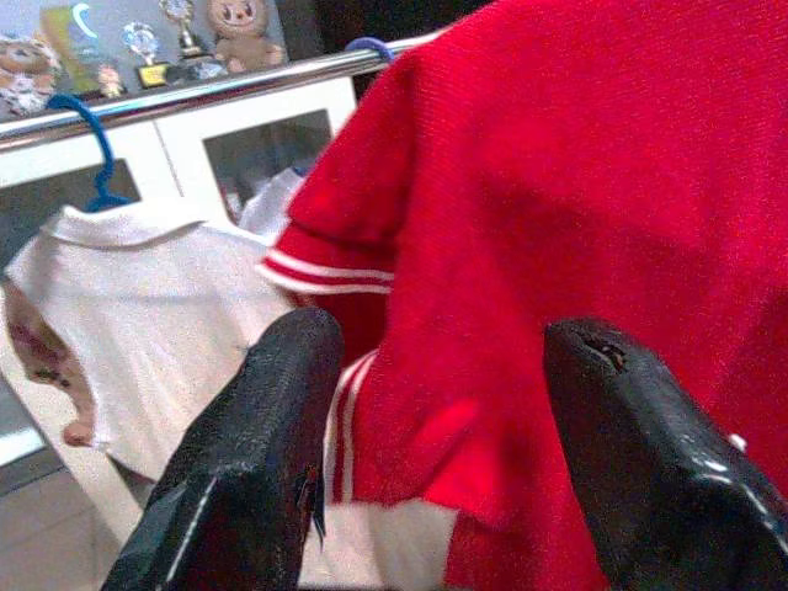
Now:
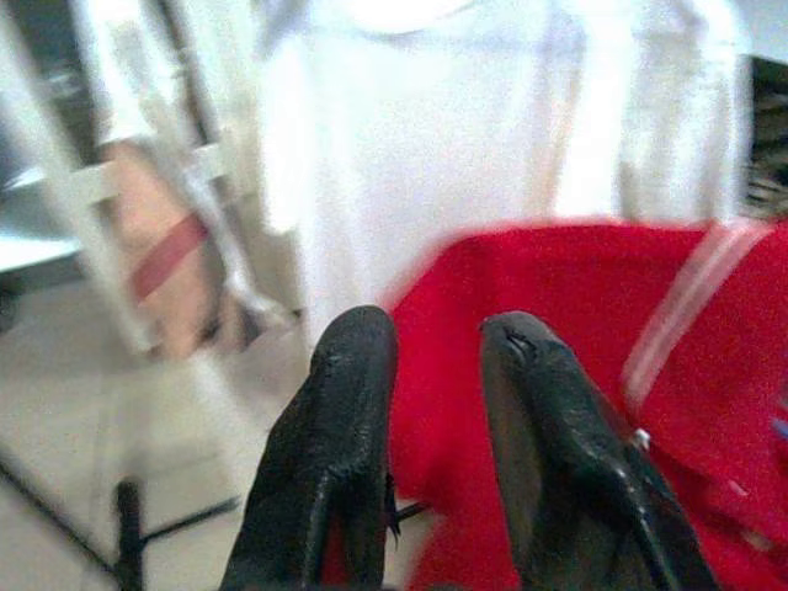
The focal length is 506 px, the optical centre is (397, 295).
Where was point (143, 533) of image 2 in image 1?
out of view
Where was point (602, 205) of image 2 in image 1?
hidden
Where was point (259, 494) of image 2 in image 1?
on the gripper
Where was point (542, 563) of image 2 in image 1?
on the gripper
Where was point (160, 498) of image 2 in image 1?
out of view
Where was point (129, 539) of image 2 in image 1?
out of view
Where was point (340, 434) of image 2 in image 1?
on the gripper
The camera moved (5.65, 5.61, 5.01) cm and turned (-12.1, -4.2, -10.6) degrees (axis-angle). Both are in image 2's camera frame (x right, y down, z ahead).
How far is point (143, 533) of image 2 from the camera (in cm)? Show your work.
In image 1: out of view, so can't triangulate
Estimated depth: about 84.3 cm
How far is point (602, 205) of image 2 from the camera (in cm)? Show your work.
In image 1: hidden, so can't triangulate
Estimated depth: about 46.5 cm
